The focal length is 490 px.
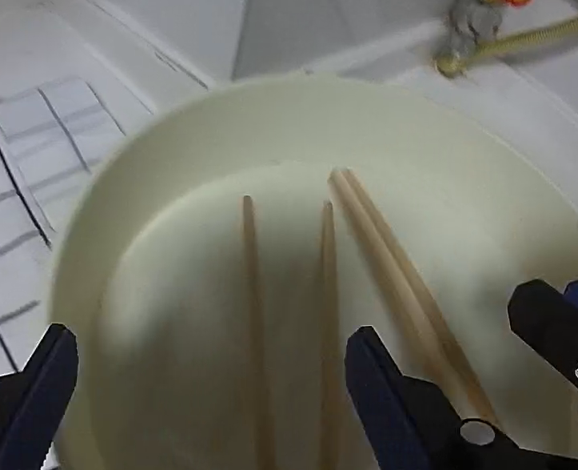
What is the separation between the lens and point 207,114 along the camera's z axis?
232mm

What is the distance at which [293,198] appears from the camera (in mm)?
274

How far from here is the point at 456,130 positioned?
0.920ft

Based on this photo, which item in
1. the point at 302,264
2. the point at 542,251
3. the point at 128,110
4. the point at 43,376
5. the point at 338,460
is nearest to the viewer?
the point at 43,376

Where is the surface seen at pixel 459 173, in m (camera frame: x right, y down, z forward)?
(0.108, -0.037, 0.295)

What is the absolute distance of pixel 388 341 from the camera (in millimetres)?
237

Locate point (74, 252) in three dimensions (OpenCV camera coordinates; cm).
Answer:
(-7.9, 0.7, 16.9)

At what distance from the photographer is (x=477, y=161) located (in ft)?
0.936

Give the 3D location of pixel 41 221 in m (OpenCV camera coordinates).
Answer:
(-0.135, -0.006, 0.246)

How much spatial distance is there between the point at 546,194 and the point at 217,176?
0.639ft

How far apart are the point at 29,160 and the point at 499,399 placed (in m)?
0.299

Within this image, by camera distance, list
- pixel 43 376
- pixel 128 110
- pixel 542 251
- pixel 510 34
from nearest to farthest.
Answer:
1. pixel 43 376
2. pixel 542 251
3. pixel 128 110
4. pixel 510 34

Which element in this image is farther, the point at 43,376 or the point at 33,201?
the point at 33,201

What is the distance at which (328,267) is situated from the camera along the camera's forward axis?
0.831ft

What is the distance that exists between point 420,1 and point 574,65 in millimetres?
170

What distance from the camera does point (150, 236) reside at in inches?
9.21

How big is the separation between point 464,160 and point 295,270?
0.130 meters

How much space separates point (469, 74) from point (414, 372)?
1.202 ft

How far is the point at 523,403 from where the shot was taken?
0.232 meters

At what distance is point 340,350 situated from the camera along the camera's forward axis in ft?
0.755

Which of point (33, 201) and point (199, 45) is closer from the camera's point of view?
point (33, 201)

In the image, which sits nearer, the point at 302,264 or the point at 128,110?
the point at 302,264

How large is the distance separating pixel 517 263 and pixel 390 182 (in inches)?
3.85
